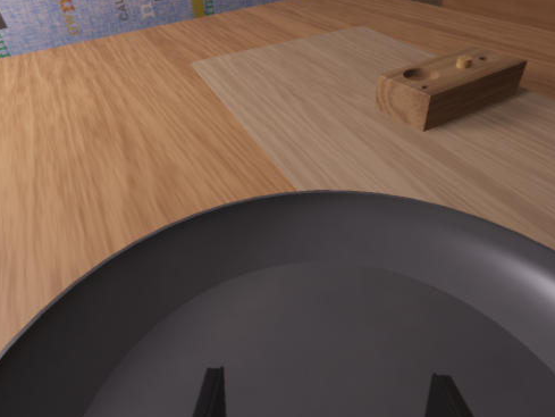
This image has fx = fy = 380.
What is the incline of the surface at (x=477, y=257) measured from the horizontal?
34 deg

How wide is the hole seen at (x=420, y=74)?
2.8cm

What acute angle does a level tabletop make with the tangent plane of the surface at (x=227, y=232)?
36 deg

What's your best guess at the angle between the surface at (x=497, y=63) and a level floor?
0 deg

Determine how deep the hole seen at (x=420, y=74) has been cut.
0.7cm

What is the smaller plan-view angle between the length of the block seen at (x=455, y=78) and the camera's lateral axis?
30 deg

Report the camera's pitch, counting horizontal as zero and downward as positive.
39 deg

